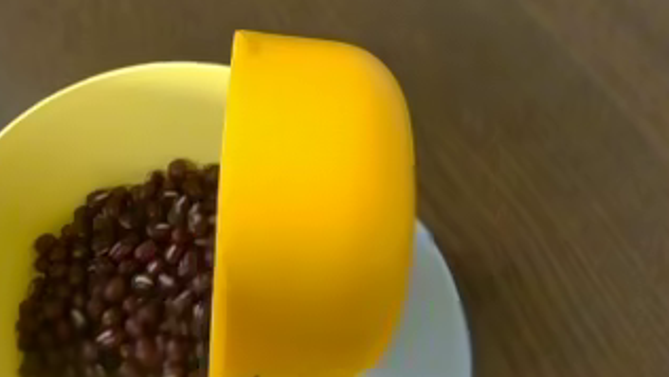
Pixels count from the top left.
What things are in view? A deep yellow bowl, a pale yellow bowl, dark red-brown beans, part of a round white dish and a brown surface are in view.
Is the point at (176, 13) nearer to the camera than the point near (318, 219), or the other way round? In the comparison between the point near (318, 219) and the point at (176, 13), the closer to the camera is the point near (318, 219).
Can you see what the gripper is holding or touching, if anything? No, no gripper fingers are visible.
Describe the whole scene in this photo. A deep yellow bowl is tipped on its side over a paler yellow bowl that has dark red-brown beans in it. Part of a round white dish shows behind the tipped bowl, and the surface below is brown and looks like wood.
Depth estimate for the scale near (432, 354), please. The picture puts the scale near (432, 354) at a depth of 20.7 cm.
